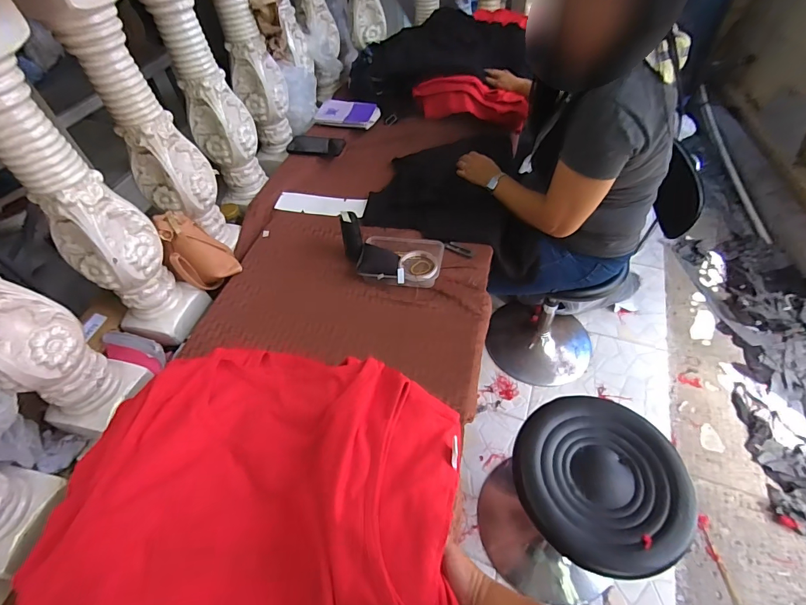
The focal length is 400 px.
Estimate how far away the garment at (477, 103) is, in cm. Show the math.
Endpoints: (412, 91), (528, 109)
Real span ≈ 35.8 cm
Span in pixels = √((528 - 412)² + (109 - 91)²) = 117 px
Distance from the camera = focal length × real span / span in pixels = 400 × 35.8 / 117 = 122.4 cm
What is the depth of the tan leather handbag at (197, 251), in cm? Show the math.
Endpoints: (153, 215), (234, 275)
Real span ≈ 20.3 cm
Span in pixels = √((234 - 153)² + (275 - 215)²) = 101 px
Distance from the camera = focal length × real span / span in pixels = 400 × 20.3 / 101 = 80.4 cm
